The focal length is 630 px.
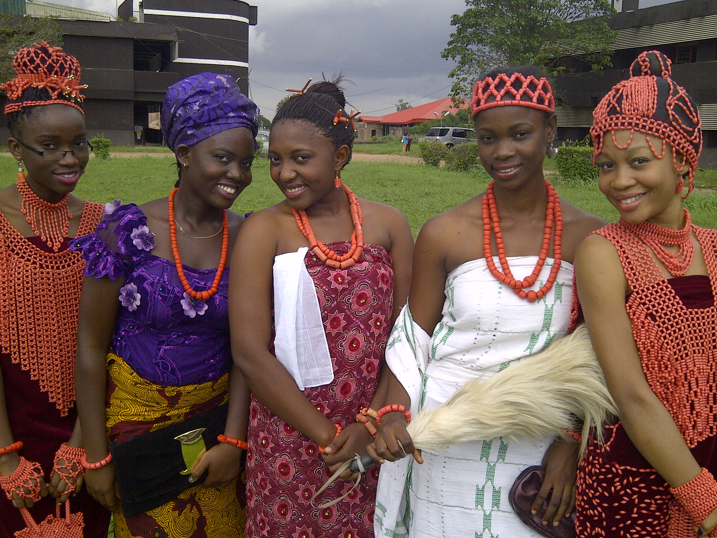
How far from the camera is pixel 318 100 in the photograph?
7.27 ft

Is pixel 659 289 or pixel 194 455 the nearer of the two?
pixel 659 289

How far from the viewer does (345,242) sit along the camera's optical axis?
2.21m

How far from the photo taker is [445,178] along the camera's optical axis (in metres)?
17.2

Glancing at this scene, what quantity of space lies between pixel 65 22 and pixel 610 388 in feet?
115

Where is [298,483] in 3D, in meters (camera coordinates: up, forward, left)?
(-0.74, 2.19, 0.21)

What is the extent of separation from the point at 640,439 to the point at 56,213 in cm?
219

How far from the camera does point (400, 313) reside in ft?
7.33

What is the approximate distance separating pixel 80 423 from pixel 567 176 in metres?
15.3

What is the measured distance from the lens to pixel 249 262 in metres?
2.07

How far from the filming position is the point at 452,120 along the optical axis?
4548 cm

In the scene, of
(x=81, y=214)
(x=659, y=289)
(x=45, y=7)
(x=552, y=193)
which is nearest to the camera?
(x=659, y=289)

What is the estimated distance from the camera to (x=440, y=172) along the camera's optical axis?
1931 centimetres

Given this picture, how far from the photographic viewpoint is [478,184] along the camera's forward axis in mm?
15786

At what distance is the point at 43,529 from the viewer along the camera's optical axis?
2.35 meters

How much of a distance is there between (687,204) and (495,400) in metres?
10.2

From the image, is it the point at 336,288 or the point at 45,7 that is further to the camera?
the point at 45,7

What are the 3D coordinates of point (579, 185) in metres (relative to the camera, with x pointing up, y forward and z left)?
(1.92, 14.45, -5.12)

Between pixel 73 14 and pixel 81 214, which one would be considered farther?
pixel 73 14

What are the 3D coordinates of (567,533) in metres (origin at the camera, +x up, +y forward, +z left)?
(-0.84, 2.00, -0.66)

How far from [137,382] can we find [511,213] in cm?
143

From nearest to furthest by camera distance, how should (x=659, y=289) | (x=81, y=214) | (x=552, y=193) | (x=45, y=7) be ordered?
(x=659, y=289) < (x=552, y=193) < (x=81, y=214) < (x=45, y=7)

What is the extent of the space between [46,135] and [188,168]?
1.94 ft
